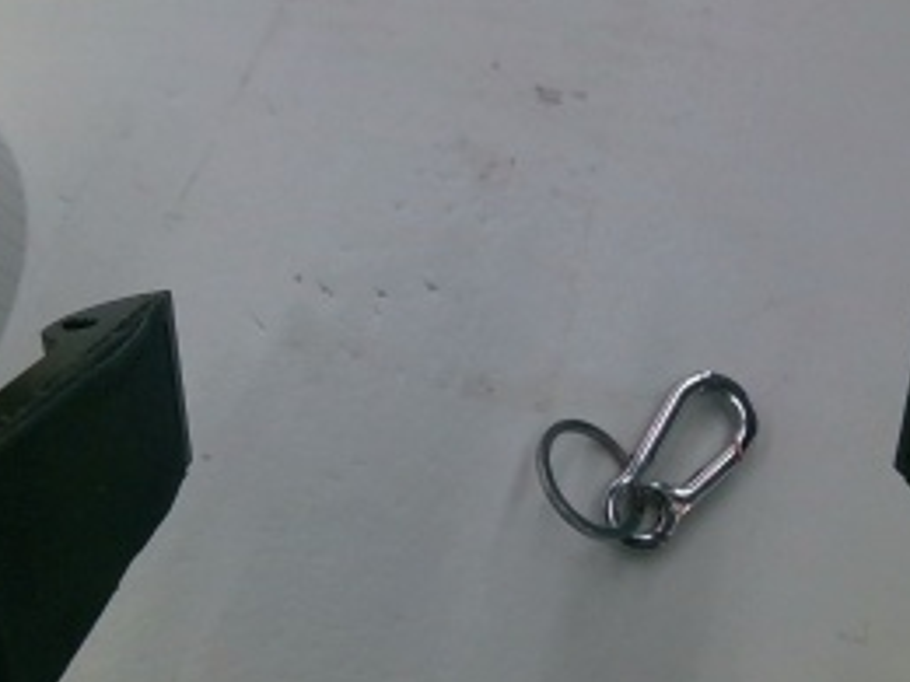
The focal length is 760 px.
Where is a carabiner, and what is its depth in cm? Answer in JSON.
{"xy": [670, 501], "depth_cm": 18.2}
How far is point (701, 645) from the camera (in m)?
0.169
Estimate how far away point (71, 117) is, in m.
0.258
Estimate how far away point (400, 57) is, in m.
0.259
